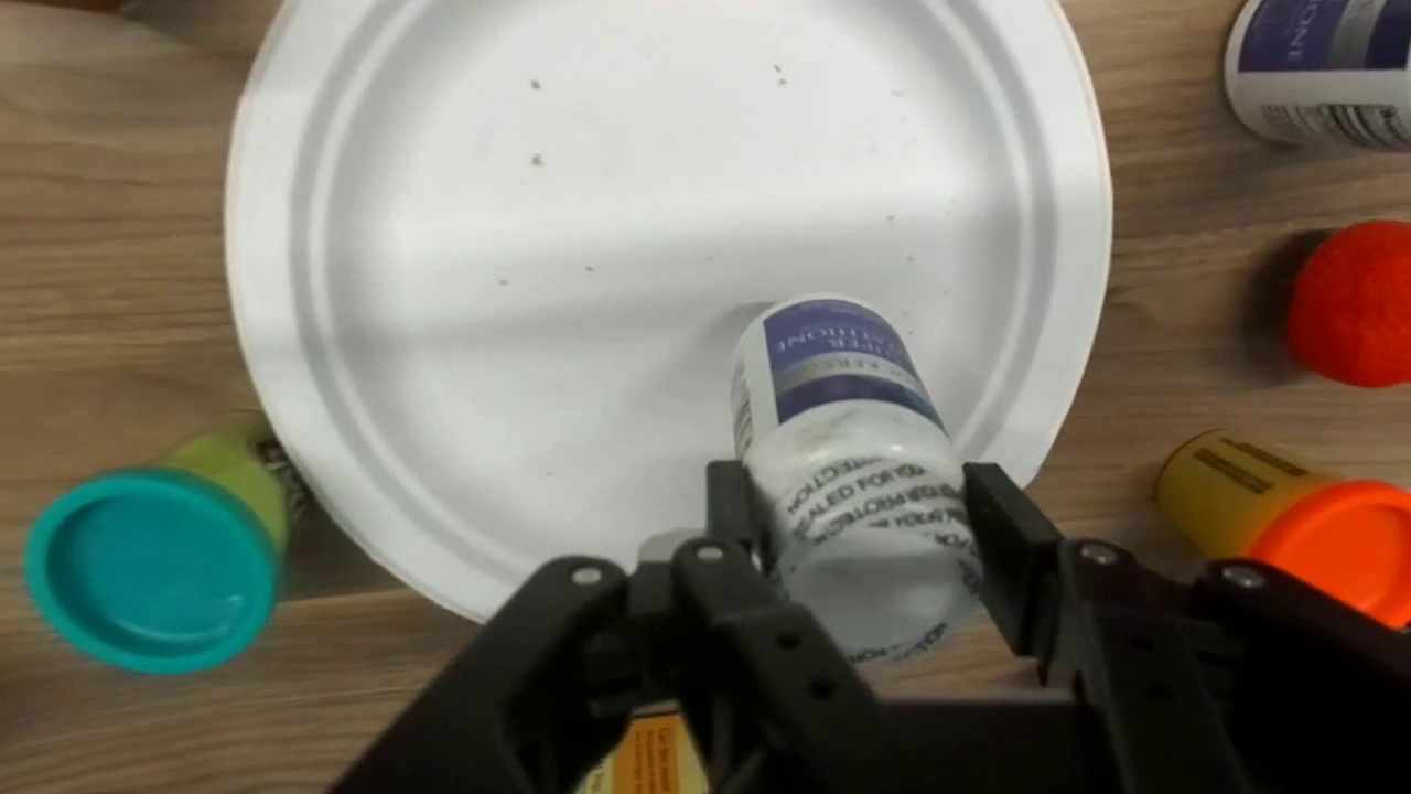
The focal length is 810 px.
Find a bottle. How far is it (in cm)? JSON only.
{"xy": [852, 469], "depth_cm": 14.3}
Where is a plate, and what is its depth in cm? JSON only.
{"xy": [639, 199], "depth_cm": 21.1}
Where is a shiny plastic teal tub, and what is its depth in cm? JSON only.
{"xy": [155, 568], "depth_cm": 18.3}
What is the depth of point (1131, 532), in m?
0.267
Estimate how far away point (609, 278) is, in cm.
21.8
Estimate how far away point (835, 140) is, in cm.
20.9
